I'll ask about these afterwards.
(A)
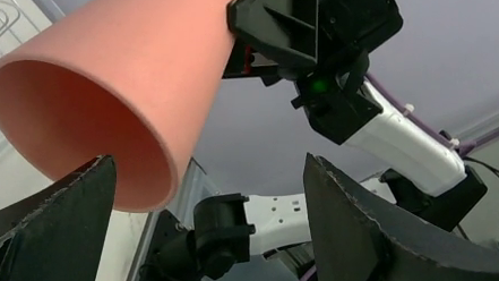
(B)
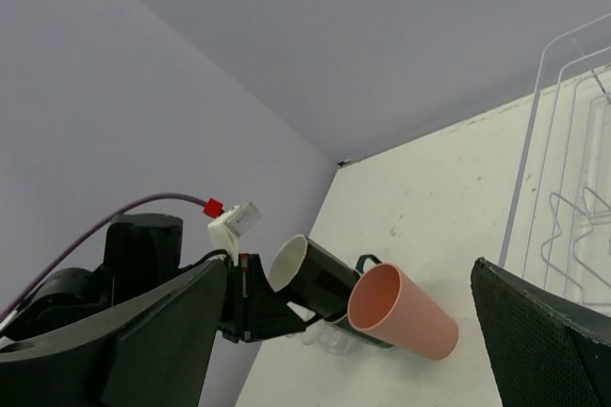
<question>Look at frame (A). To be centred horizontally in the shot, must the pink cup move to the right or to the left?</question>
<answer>right</answer>
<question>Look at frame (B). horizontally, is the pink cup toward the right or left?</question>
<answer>right</answer>
